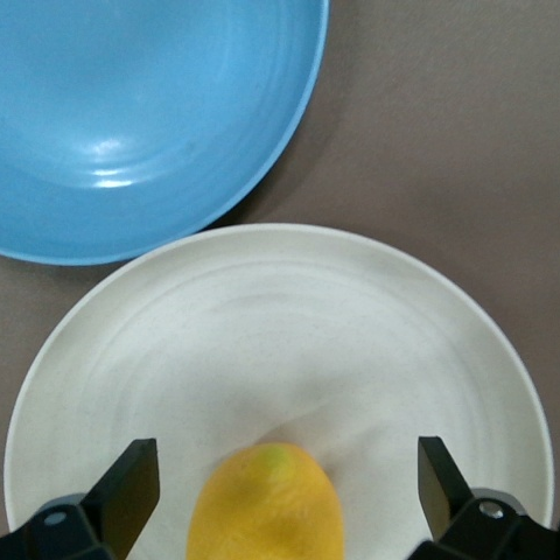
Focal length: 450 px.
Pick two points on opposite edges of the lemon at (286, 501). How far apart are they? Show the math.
Physical size ≈ 5.5 cm
Edge pixels: (197, 501), (338, 501)
Size in pixels = 338 - 197 = 141 px
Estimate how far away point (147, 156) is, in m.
0.19
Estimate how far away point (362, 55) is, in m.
0.19
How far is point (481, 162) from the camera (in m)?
0.20
